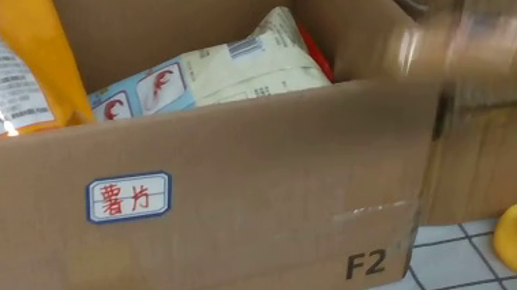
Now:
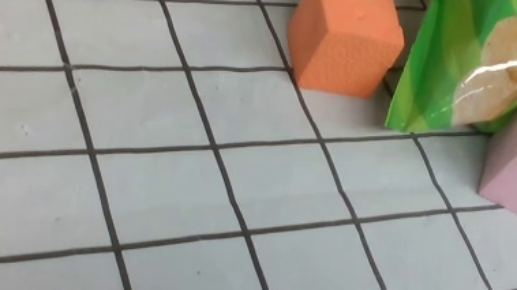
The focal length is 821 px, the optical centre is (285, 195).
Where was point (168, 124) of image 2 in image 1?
out of view
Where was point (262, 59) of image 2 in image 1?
out of view
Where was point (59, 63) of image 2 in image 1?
out of view
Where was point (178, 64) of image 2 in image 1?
out of view
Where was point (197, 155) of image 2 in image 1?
out of view
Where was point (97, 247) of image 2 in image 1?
out of view
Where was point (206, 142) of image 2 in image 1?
out of view
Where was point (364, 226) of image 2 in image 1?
out of view
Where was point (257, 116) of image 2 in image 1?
out of view
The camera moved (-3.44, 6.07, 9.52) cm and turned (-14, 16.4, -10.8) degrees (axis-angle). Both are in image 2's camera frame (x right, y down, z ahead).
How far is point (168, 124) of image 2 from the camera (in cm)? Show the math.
In image 1: out of view, so can't triangulate
Estimated depth ≈ 32.0 cm
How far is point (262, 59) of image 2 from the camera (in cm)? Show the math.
In image 1: out of view, so can't triangulate
Estimated depth ≈ 36.1 cm
